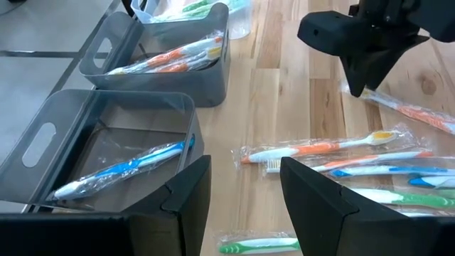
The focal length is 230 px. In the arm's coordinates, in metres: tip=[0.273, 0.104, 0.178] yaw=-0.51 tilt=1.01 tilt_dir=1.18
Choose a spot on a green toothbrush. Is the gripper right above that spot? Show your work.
Green toothbrush: at (263, 245)
Spot straight below the gripper: (267, 242)
Offset right in the image ≈ -0.005 m
Offset up in the image ≈ -0.003 m
Image right, in the arm's axes = (cos(yaw), sin(yaw)) = (cos(-0.51), sin(-0.51)) = (0.873, -0.488)
Image up, in the arm's axes = (-sin(yaw), cos(yaw)) = (0.488, 0.873)
Move = offset right × image right + offset up × image up = -0.005 × (0.873, -0.488) + (-0.003) × (0.488, 0.873) = (-0.006, 0.000) m
New position = tip + move = (0.273, 0.104) + (-0.006, 0.000) = (0.267, 0.104) m
Distance to move = √((-0.006)² + 0.000²) = 0.006 m
Lined up (within 0.02 m)? 0.006 < 0.02, so yes
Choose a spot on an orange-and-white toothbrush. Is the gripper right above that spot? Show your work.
Orange-and-white toothbrush: at (381, 137)
Spot straight below the gripper: (267, 242)
Offset right in the image ≈ 0.145 m
Offset up in the image ≈ 0.106 m
Image right, in the arm's axes = (cos(yaw), sin(yaw)) = (cos(-0.51), sin(-0.51)) = (0.873, -0.488)
Image up, in the arm's axes = (-sin(yaw), cos(yaw)) = (0.488, 0.873)
Move = offset right × image right + offset up × image up = 0.145 × (0.873, -0.488) + 0.106 × (0.488, 0.873) = (0.178, 0.022) m
New position = tip + move = (0.273, 0.104) + (0.178, 0.022) = (0.451, 0.126) m
Distance to move = √(0.178² + 0.022²) = 0.179 m
Lined up (within 0.02 m)? 0.179 ≥ 0.02, so no
